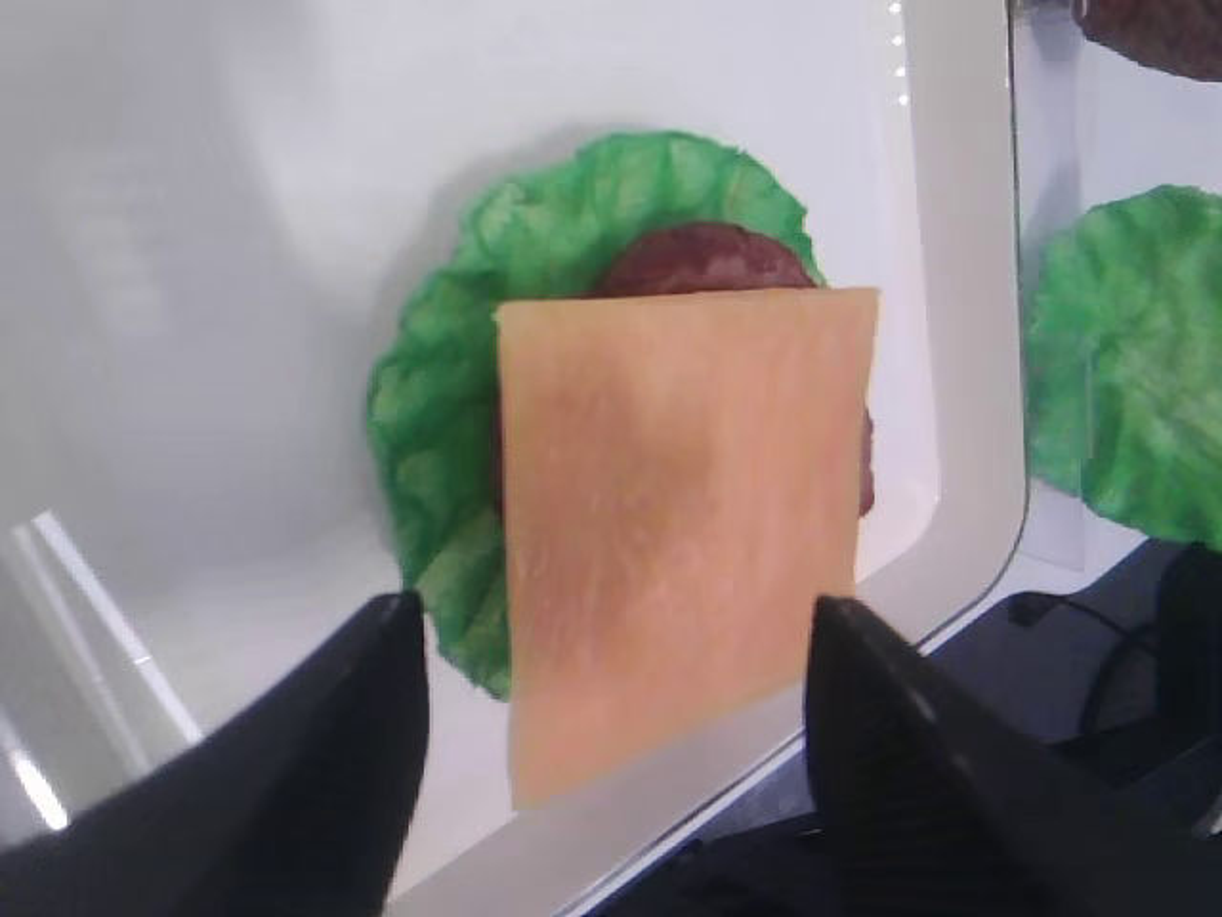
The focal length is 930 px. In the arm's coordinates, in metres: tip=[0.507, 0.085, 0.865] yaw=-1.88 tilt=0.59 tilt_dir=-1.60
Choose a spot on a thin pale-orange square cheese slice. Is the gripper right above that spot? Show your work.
Thin pale-orange square cheese slice: at (678, 509)
Where the gripper would land: (505, 557)
Gap right in the picture ≈ 0.033 m
Gap up in the picture ≈ 0.002 m
Picture right, in the arm's axes = (cos(yaw), sin(yaw)) = (cos(-1.88), sin(-1.88)) = (-0.304, -0.953)
Picture up, in the arm's axes = (-sin(yaw), cos(yaw)) = (0.953, -0.304)
Move = gap right × picture right + gap up × picture up = 0.033 × (-0.304, -0.953) + 0.002 × (0.953, -0.304) = (-0.008, -0.032) m
Goal = tip + move = (0.507, 0.085) + (-0.008, -0.032) = (0.499, 0.053) m
Length of the move = √((-0.008)² + (-0.032)²) = 0.033 m
Lined up (within 0.02 m)? 0.033 ≥ 0.02, so no
